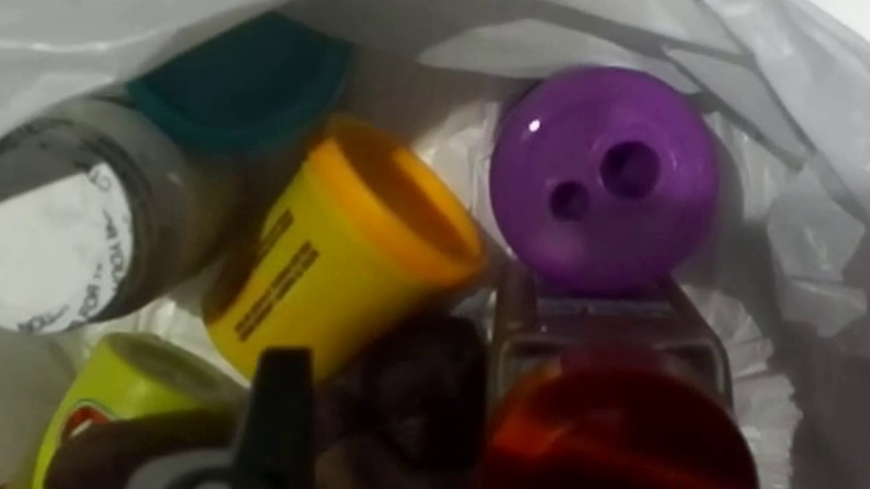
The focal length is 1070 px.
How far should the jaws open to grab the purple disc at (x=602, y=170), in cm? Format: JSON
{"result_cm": 4.5}
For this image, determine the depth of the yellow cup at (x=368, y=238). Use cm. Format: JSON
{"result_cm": 22.6}
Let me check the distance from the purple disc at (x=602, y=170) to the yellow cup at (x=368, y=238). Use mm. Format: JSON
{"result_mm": 51}
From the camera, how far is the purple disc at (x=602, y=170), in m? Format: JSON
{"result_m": 0.209}
